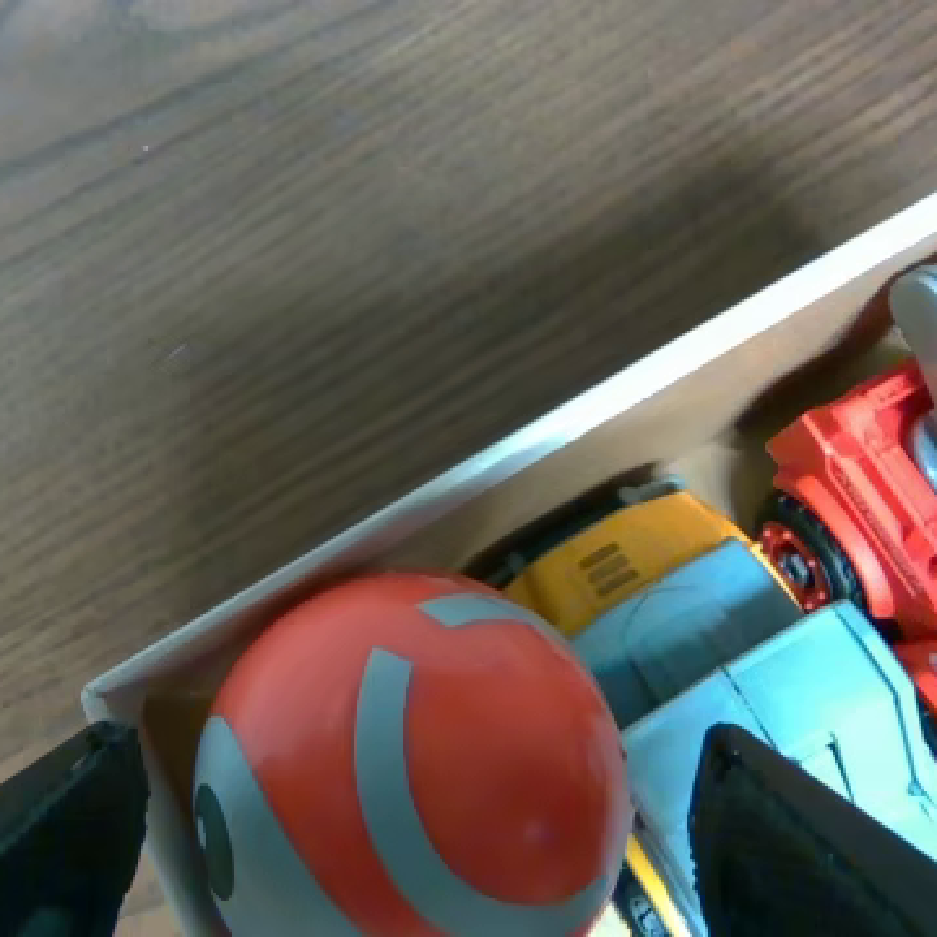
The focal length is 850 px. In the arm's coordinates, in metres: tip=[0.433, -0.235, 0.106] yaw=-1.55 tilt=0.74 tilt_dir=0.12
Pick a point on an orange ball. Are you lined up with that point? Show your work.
Orange ball: at (412, 802)
Going straight down, the gripper lands at: (396, 768)
Gap right in the image ≈ 0.002 m
Gap up in the image ≈ -0.003 m
Image right, in the arm's axes = (cos(yaw), sin(yaw)) = (cos(-1.55), sin(-1.55)) = (0.021, -1.000)
Image up, in the arm's axes = (-sin(yaw), cos(yaw)) = (1.000, 0.021)
Move = gap right × image right + gap up × image up = 0.002 × (0.021, -1.000) + (-0.003) × (1.000, 0.021) = (-0.003, -0.002) m
Target = tip + move = (0.433, -0.235) + (-0.003, -0.002) = (0.430, -0.237) m
Length of the move = √((-0.003)² + (-0.002)²) = 0.004 m
Lined up (within 0.02 m)? 0.004 < 0.02, so yes
